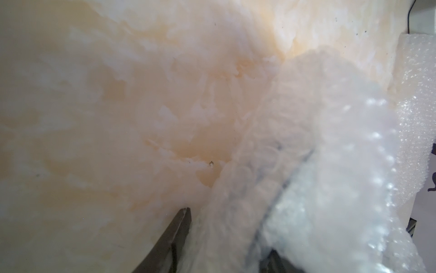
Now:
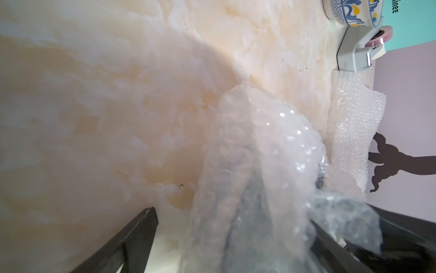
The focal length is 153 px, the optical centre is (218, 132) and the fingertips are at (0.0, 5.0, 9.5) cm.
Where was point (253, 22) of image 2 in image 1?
out of view
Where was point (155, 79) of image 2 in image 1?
[184, 40]
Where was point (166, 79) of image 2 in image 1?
[196, 40]
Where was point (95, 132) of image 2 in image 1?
[123, 98]
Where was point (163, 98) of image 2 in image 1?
[193, 63]
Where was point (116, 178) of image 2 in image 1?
[146, 149]
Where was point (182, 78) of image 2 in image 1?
[214, 40]
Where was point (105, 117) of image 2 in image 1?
[132, 82]
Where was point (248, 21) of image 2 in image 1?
out of view
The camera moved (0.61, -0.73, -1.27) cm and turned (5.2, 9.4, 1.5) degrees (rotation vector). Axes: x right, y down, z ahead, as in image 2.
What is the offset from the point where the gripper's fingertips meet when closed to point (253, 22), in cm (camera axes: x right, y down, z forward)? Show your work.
Match in image 1: out of view, so can't triangulate
Estimated depth ≈ 14.1 cm
Right of the camera ≈ 3.3 cm
Down from the camera ≈ -9.5 cm
From the fingertips = (right, down, depth) - fingertips = (3.3, -9.5, 14.1) - (0.0, 5.0, 9.5) = (3.3, -14.5, 4.6) cm
Between the fingers? no
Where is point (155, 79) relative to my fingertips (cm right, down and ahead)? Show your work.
Match in image 1: (184, 40)
Lens distortion: small
Corrected for the turn = (184, 40) rotated by (-5.2, -9.4, -1.5) degrees = (157, 55)
Parallax in y = 55 - 79 = -24 px
Pixels from centre = 55 - 132 = -77 px
Depth = (focal length · move down - pixels from centre · move ahead) / parallax = (153 · (-0.73) - (-77) · (-1.27)) / (-24) = (-111.69 - 97.79) / (-24) = -209.48 / (-24) = 8.7 cm
Right of the camera ≈ -3.6 cm
Down from the camera ≈ -2.8 cm
From the fingertips = (right, down, depth) - fingertips = (-3.6, -2.8, 8.7) - (0.0, 5.0, 9.5) = (-3.6, -7.8, -0.8) cm
Between the fingers? no
